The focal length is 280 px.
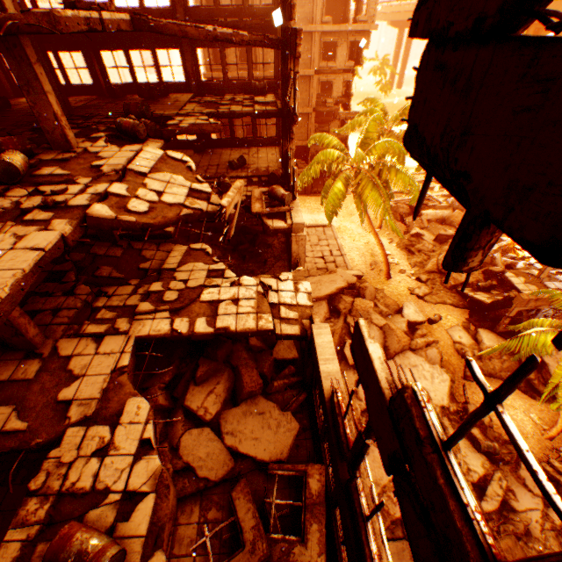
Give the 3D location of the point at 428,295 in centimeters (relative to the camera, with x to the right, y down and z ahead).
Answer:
(1085, 107, 2073)

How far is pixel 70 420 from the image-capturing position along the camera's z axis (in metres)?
5.68

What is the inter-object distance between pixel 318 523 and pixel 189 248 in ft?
30.8

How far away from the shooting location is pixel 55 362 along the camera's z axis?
671 cm

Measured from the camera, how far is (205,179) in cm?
1459

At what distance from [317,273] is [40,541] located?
2042cm

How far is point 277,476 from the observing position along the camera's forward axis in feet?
23.6

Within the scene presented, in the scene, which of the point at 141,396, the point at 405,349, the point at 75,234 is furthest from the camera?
the point at 405,349

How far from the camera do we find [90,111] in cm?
1275

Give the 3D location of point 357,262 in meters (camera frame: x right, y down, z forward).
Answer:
(6.69, -1.65, 24.48)

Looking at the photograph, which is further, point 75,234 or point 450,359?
point 450,359

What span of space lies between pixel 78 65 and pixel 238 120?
263 ft

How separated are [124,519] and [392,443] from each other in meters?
4.72

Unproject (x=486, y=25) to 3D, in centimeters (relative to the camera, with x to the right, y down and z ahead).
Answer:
(98, -122, 134)

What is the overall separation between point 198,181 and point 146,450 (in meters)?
6.72

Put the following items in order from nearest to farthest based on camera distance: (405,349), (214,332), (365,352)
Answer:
(365,352)
(214,332)
(405,349)

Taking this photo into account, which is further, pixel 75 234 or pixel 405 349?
pixel 405 349

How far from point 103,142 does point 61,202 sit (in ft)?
13.8

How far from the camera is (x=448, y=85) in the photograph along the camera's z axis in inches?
64.6

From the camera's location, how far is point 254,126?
17.4 m

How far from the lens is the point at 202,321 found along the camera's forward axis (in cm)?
755

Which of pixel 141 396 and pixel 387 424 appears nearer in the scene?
pixel 387 424

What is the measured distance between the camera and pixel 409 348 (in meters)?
17.0
